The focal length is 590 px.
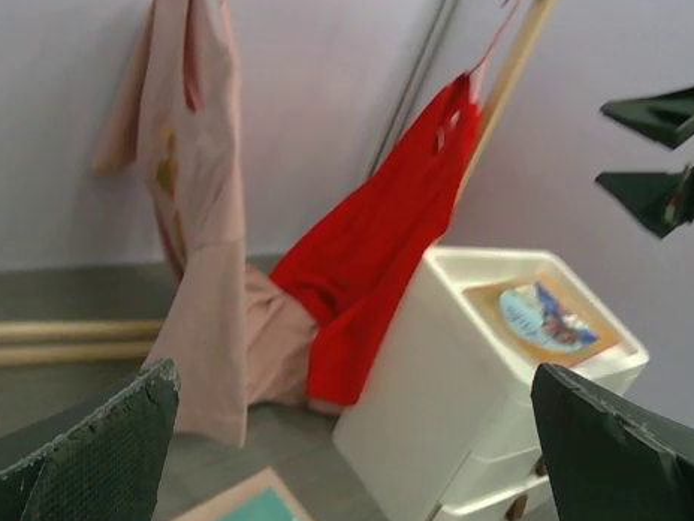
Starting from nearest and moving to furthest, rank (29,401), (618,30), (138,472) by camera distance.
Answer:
(138,472), (29,401), (618,30)

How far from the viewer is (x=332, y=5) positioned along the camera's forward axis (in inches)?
35.73

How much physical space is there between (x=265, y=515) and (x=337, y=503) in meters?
0.109

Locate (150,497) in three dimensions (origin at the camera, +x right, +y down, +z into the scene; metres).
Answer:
(-0.043, 0.052, 0.128)

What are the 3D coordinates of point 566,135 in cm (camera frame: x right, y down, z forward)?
(34.4, -19.5, 91.7)

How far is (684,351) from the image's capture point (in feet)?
2.670

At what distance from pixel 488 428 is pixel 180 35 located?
475 mm

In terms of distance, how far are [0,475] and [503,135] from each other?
0.997m

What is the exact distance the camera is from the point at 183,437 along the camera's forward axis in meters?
0.647

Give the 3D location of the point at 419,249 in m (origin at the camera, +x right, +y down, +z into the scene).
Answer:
(0.076, -0.011, 0.615)

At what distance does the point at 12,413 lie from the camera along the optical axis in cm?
59.9

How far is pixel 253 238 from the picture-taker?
1067 mm

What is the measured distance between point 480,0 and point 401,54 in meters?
0.158

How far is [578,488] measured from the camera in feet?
0.378

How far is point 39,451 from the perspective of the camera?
3.49 inches

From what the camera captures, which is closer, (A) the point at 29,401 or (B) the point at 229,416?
(B) the point at 229,416

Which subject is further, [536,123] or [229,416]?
[536,123]

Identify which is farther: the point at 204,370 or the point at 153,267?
the point at 153,267

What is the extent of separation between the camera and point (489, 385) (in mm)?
546

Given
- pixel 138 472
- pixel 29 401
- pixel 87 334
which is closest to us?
pixel 138 472

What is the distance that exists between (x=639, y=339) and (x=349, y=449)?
0.477 metres

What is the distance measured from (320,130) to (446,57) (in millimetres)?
264

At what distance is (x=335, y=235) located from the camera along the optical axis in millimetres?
911
